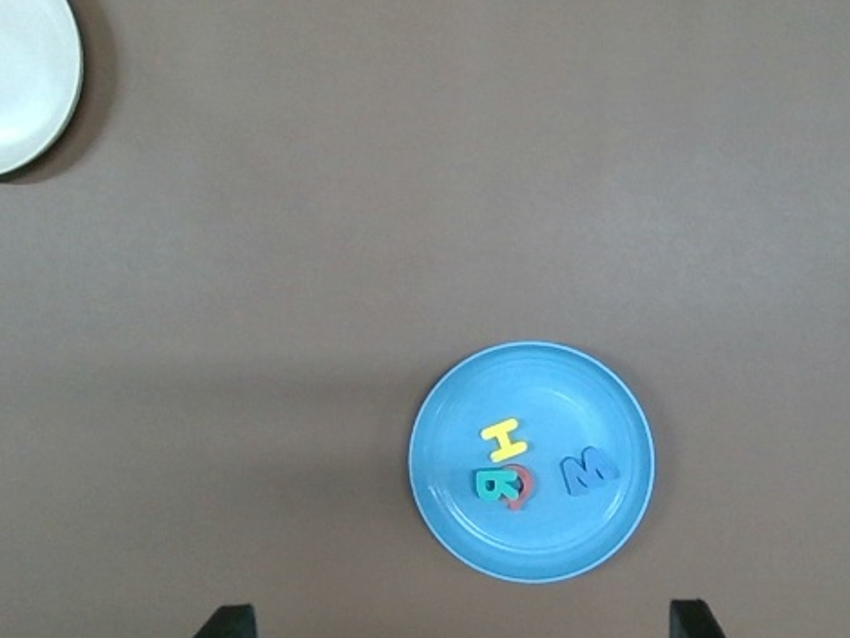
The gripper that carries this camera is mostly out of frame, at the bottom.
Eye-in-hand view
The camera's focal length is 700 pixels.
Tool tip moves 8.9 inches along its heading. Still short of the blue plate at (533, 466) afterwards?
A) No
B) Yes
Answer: B
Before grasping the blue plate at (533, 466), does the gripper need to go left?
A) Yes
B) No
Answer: B
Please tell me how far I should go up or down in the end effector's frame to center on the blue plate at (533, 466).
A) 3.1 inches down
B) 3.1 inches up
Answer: A
